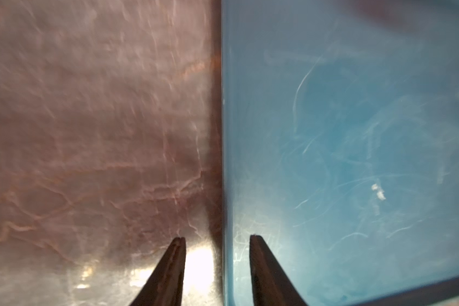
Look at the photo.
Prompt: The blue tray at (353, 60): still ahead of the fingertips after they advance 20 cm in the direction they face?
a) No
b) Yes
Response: a)

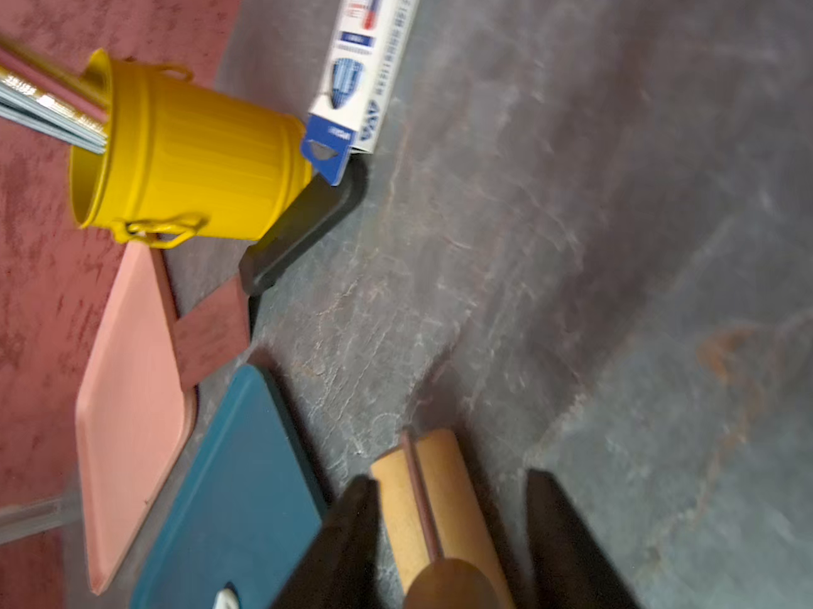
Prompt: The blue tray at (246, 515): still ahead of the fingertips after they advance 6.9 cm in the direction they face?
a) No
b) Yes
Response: b)

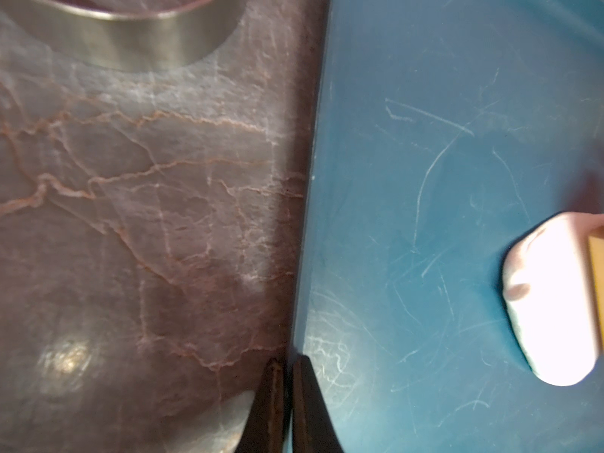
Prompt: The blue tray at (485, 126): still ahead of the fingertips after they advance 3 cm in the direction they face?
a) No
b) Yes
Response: b)

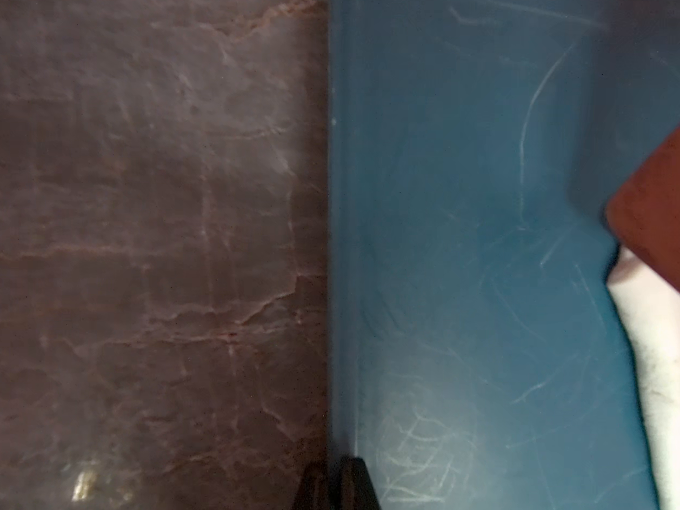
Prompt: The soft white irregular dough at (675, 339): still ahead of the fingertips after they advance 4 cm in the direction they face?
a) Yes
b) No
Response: b)

